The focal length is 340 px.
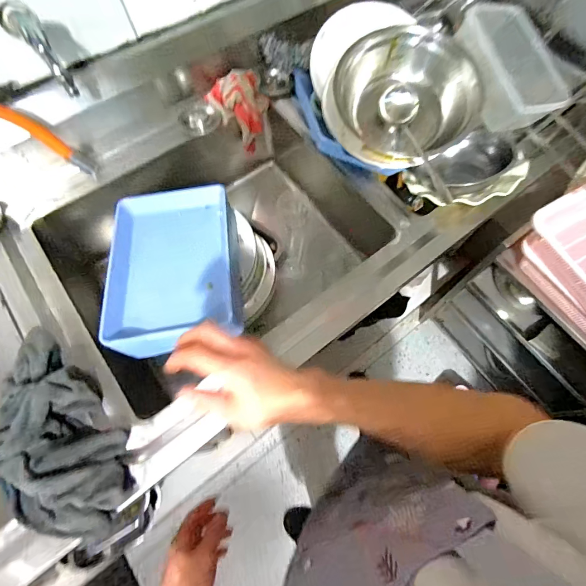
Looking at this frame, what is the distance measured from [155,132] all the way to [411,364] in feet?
4.063

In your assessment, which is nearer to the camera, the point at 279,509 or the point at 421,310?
the point at 279,509

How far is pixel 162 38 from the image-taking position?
0.620 m

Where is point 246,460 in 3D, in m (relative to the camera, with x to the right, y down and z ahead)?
(-0.168, 0.624, 1.336)

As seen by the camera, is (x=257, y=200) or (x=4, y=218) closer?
(x=4, y=218)

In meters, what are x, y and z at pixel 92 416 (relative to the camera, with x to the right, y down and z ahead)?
(-0.267, 0.165, 0.489)

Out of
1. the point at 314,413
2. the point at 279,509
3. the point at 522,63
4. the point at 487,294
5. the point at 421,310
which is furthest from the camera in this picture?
the point at 421,310

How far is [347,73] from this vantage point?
1.794 feet

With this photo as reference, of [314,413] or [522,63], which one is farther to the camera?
[522,63]

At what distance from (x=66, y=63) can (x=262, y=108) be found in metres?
0.333

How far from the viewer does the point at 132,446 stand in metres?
0.484

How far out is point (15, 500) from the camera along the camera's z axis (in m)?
0.460

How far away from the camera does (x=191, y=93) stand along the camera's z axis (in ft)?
2.387

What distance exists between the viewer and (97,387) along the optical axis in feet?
1.643

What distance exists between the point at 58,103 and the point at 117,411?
0.528 meters

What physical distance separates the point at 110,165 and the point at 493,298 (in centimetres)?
108.0

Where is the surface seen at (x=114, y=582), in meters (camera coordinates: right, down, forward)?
(-0.594, 0.970, 1.248)

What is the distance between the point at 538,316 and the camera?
994 mm

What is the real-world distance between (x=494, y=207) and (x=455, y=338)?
871mm

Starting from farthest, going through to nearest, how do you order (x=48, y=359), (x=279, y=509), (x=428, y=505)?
1. (x=279, y=509)
2. (x=48, y=359)
3. (x=428, y=505)

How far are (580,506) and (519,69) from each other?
2.619 feet

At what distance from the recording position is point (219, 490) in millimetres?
1300

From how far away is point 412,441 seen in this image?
0.381 m
